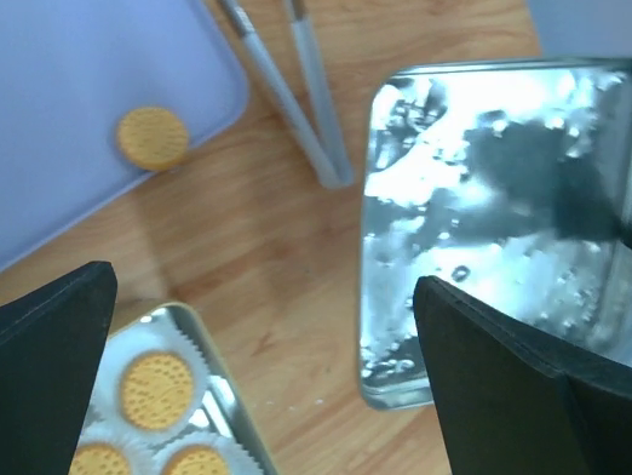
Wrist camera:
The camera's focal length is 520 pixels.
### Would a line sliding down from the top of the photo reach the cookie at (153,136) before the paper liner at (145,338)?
yes

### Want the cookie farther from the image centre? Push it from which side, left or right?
right

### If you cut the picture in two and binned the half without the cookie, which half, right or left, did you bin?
right

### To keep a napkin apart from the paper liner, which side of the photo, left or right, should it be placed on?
right

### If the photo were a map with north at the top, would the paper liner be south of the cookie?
yes

